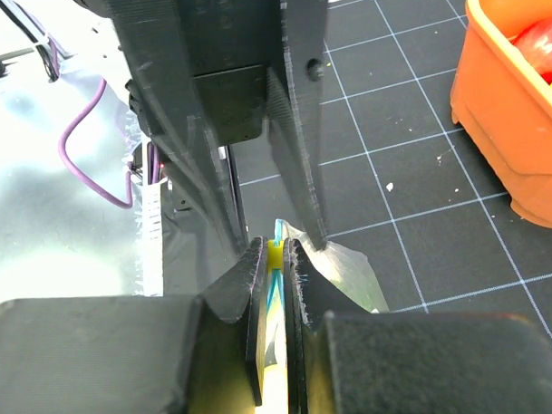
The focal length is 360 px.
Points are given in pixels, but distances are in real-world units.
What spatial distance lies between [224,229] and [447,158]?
1.294 ft

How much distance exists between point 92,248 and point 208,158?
1.355 ft

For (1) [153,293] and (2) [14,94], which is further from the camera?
(2) [14,94]

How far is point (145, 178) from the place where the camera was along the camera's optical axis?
0.521 meters

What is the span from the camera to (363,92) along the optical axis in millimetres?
523

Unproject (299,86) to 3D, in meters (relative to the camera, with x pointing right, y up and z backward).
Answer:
(0.010, 0.051, -0.148)

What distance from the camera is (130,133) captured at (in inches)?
22.28

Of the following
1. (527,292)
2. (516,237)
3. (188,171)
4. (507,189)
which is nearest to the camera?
(188,171)

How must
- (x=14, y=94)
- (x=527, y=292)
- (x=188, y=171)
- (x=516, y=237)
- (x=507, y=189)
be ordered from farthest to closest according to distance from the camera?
1. (x=14, y=94)
2. (x=507, y=189)
3. (x=516, y=237)
4. (x=527, y=292)
5. (x=188, y=171)

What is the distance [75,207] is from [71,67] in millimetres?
316

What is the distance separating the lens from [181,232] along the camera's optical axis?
1.543ft

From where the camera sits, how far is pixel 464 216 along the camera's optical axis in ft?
1.368

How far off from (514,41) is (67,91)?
27.63 inches

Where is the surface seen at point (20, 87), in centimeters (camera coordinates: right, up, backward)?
(-48.0, 22.5, -66.7)

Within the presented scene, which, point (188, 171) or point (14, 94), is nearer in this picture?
point (188, 171)

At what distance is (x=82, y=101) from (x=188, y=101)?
58.9 cm

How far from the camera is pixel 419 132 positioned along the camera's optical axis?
0.477 meters

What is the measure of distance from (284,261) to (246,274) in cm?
3.0

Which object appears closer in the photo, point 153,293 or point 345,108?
point 153,293

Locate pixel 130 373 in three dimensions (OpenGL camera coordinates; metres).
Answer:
(-0.012, -0.014, -0.030)

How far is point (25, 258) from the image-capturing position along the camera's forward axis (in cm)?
49.7

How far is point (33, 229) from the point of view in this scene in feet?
1.694

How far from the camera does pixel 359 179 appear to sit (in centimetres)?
46.2
